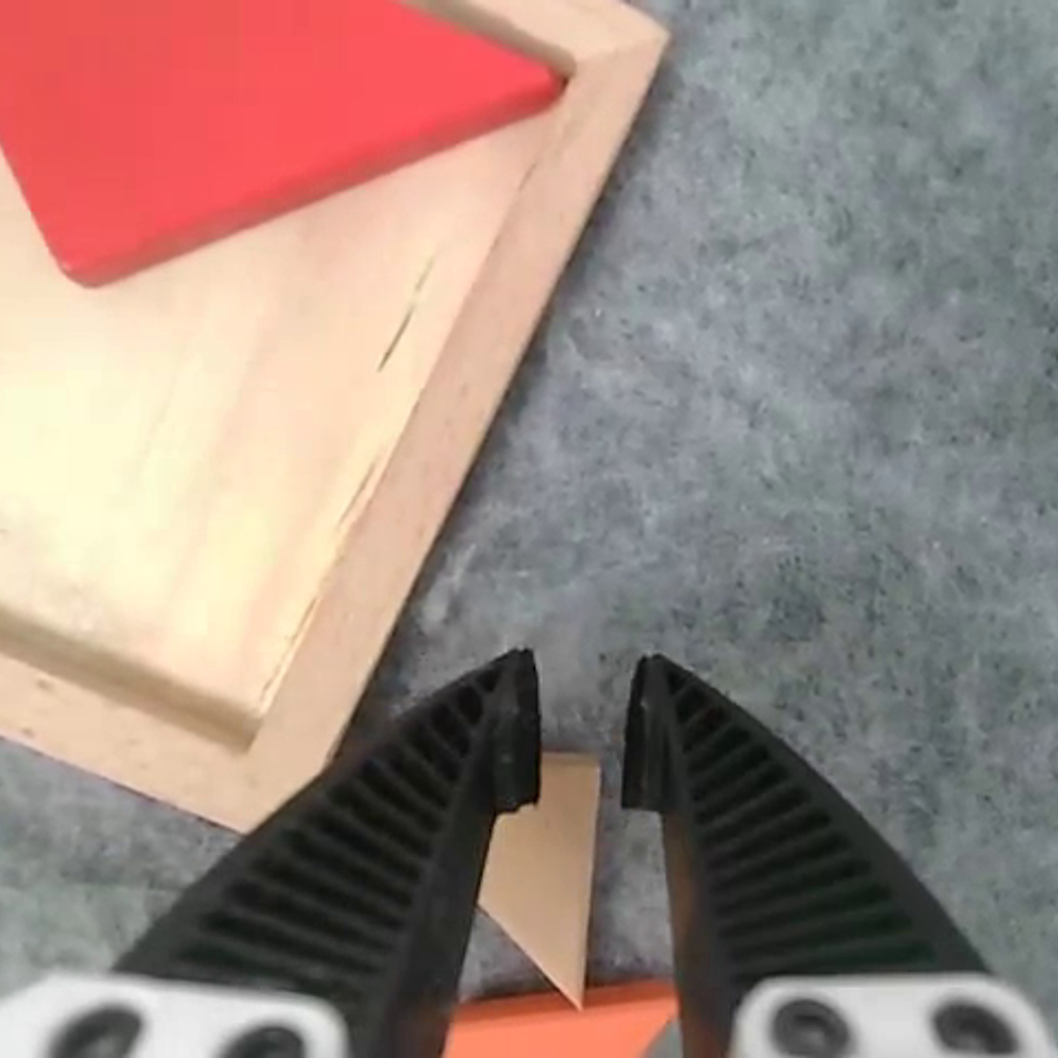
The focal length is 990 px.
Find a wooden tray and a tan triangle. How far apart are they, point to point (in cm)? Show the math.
Wooden tray: at (177, 479), depth ≈ 13.8 cm
Tan triangle: at (538, 876), depth ≈ 14.1 cm
Offset in the image plane ≈ 7.5 cm
Depth offset = 14.1 - 13.8 = 0.3 cm
Distance = sqrt(offset in the image plane^2 + depth offset^2) = sqrt(7.5^2 + 0.3^2) = 7.5 cm
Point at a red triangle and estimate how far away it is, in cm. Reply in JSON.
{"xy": [157, 122], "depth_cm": 12.8}
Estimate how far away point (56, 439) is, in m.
0.135
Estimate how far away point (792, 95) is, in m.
0.149
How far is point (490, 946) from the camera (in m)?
0.146
